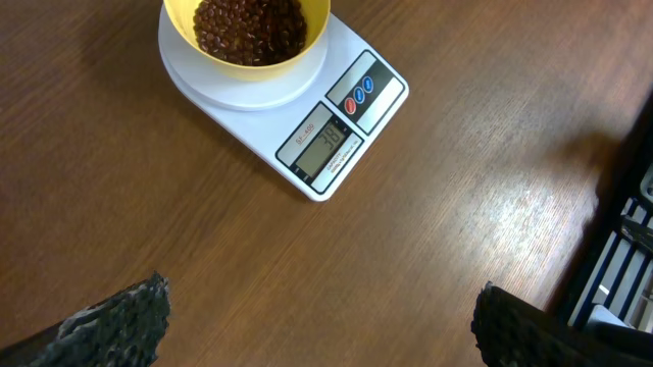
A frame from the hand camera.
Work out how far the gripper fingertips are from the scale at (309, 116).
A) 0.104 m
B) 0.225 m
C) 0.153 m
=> B)
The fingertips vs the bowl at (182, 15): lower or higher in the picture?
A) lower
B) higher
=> A)
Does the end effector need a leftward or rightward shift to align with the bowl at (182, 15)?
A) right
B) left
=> B)
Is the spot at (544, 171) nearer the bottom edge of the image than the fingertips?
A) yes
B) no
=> B)
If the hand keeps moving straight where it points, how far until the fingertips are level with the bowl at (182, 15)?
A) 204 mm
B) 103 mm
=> A)
